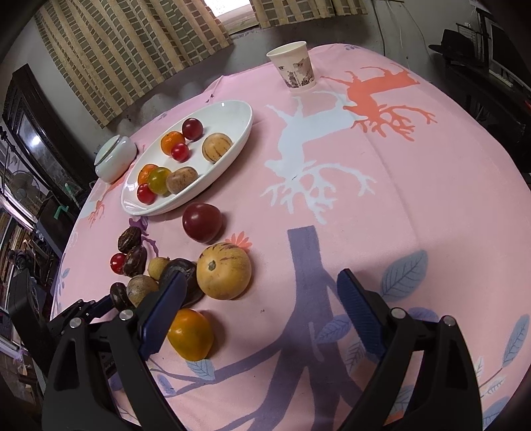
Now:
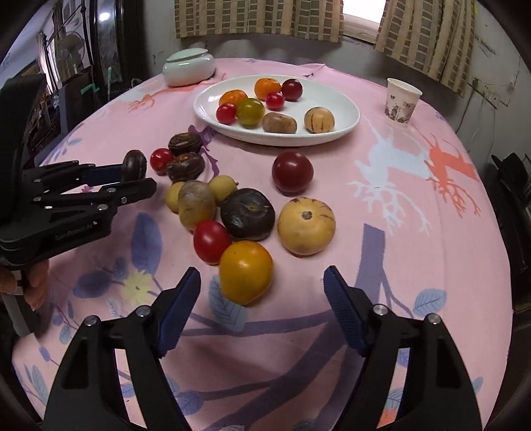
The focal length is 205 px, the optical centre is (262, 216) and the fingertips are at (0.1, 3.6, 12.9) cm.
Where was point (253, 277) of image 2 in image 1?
[186, 340]
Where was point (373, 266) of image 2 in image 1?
[311, 271]
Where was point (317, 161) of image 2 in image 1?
[230, 189]
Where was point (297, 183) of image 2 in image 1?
[210, 230]
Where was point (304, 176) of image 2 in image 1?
[211, 220]
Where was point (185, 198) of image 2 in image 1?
[130, 296]
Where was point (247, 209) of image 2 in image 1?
[174, 281]
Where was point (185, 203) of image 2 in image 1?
[133, 299]
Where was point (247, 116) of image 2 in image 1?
[158, 187]
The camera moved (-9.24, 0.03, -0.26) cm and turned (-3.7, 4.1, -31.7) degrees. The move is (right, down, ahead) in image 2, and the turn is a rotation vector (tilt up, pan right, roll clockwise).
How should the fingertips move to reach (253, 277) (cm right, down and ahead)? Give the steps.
In image 1: (186, 340)
Lens distortion: too large to triangulate
Depth ≈ 12.0 cm
Right of the camera = (x - centre x) · depth / focal length = (253 - 262) · 12.0 / 205 = -0.5 cm
Down from the camera = (y - centre y) · depth / focal length = (277 - 216) · 12.0 / 205 = 3.6 cm
From the fingertips = (right, down, depth) - fingertips = (-0.5, 3.6, 12.0) - (0.1, 3.6, 12.9) = (-0.6, 0.0, -0.9) cm
Would closing now pinch that exact spot? yes
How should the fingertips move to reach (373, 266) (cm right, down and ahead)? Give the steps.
In image 1: (311, 271)
Lens distortion: too large to triangulate
Depth ≈ 15.2 cm
Right of the camera ≈ 9.4 cm
Down from the camera ≈ 4.2 cm
From the fingertips = (right, down, depth) - fingertips = (9.4, 4.2, 15.2) - (0.1, 3.6, 12.9) = (9.3, 0.6, 2.3) cm
Would closing now pinch that exact spot? no
